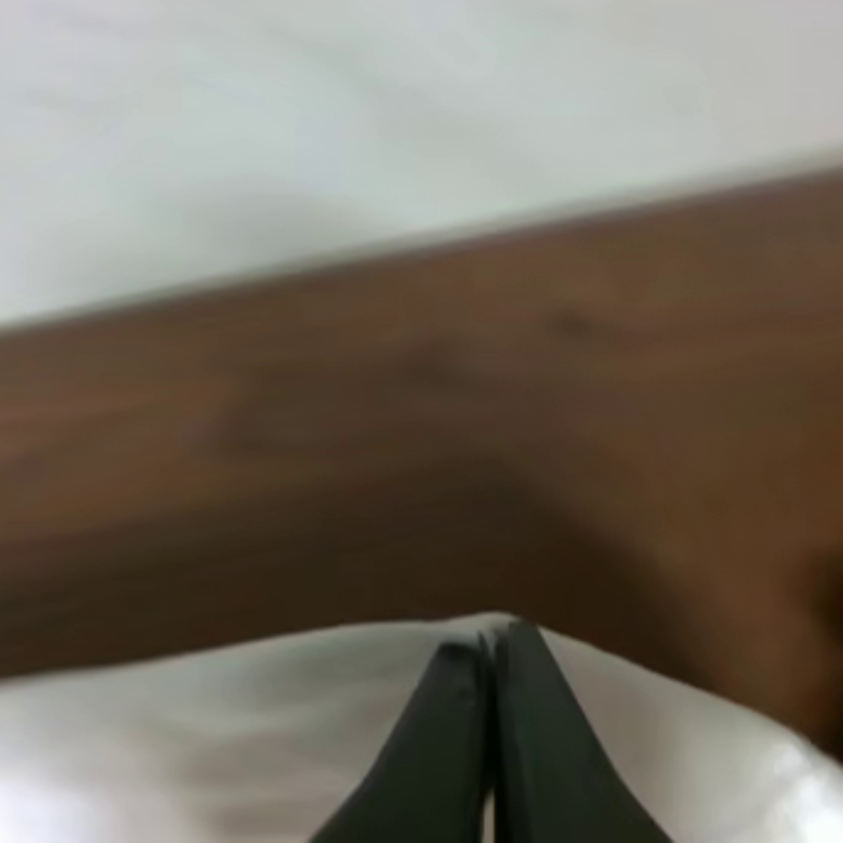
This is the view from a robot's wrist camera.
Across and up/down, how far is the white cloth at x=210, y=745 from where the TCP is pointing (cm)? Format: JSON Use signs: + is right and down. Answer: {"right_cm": -8.0, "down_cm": 11.3}
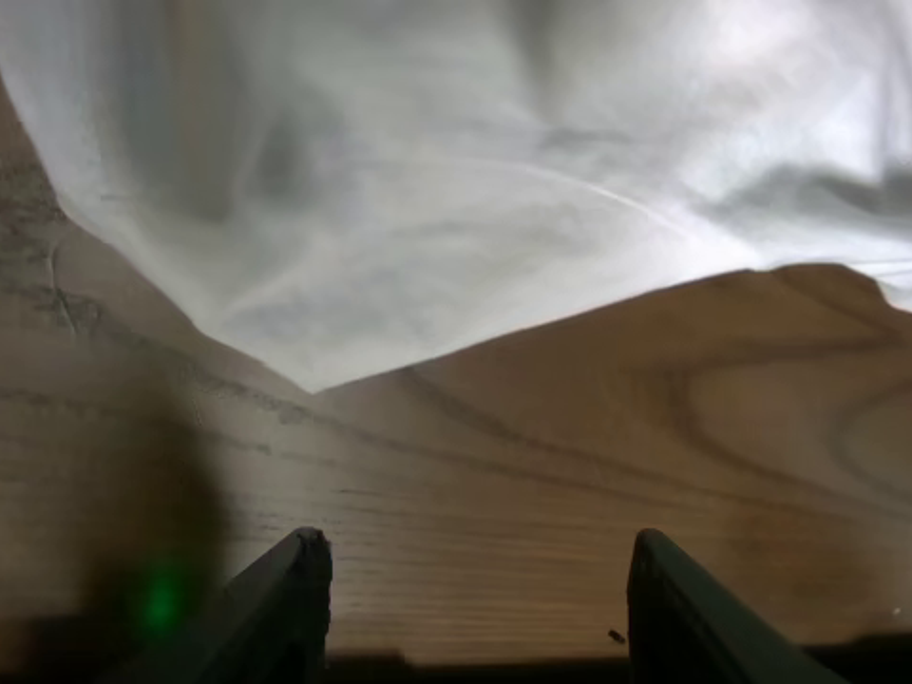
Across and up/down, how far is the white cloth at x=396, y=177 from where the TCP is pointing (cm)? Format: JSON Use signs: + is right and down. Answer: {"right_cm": -1.6, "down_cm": -4.4}
